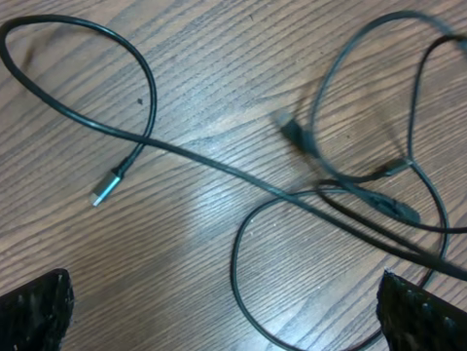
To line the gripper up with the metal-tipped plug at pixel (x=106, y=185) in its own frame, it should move 9 cm left and 4 cm down.
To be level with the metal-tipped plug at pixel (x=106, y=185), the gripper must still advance 14 cm.
